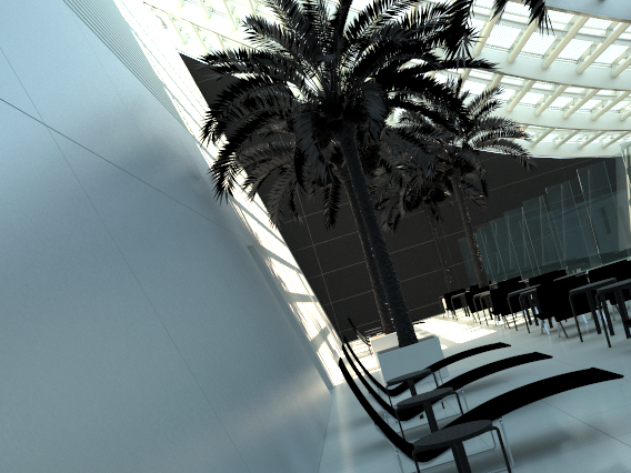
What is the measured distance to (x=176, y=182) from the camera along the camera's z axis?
12273 millimetres

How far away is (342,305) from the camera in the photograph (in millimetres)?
40352

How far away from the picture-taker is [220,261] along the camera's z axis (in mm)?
12081

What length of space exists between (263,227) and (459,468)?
73.5 ft

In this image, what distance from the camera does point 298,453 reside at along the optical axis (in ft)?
29.7

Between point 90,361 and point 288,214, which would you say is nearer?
point 90,361

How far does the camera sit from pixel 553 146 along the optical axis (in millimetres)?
39916

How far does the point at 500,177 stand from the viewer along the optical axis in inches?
1593

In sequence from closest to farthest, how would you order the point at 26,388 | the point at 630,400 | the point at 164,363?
the point at 26,388, the point at 164,363, the point at 630,400

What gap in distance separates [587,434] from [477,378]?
2.29 m

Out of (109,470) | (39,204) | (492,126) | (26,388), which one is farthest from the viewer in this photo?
(492,126)

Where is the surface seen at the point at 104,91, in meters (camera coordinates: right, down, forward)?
(-2.16, -1.44, 10.57)

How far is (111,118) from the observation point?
32.4ft

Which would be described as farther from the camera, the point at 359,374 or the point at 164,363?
the point at 359,374

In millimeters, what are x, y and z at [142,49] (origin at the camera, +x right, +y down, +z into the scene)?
(-3405, -3598, 20456)

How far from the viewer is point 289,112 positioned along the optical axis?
851 inches

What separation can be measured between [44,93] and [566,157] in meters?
35.0

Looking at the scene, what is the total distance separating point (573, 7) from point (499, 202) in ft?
62.1

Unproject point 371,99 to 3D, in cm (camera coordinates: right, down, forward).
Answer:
(80, -190, 1442)

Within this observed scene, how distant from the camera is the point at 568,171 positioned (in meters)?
40.4

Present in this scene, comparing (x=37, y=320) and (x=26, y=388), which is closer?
(x=26, y=388)

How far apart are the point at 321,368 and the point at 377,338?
2.10 m

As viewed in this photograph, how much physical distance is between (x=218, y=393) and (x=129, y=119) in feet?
17.0
